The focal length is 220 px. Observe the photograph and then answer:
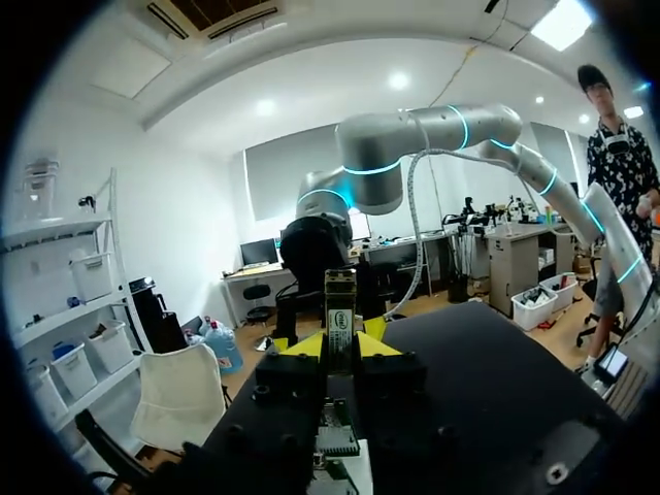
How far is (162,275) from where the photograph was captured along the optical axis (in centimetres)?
162.0

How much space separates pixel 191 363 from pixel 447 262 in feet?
9.467

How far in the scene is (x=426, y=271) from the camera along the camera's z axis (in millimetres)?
2587

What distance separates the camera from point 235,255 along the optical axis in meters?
3.011

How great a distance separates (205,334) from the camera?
63.35 inches

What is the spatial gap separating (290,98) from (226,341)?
8.441ft

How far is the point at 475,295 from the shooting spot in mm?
2123

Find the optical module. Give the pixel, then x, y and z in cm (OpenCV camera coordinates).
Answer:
[341,320], at (0.1, 3.5, 10.8)

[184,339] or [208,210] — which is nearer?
[184,339]

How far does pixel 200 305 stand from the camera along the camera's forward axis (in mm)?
2089

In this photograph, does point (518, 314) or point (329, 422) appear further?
point (518, 314)

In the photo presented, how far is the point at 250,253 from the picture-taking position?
10.383 feet

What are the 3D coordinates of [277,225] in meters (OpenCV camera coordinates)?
(-0.921, -0.401, 3.134)

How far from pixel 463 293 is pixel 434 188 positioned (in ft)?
5.045

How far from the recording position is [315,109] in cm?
231.4

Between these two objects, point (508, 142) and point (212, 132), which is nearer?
point (508, 142)

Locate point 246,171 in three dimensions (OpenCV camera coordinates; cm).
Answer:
(-146.6, -127.4, 304.8)

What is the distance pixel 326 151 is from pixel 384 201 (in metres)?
2.870
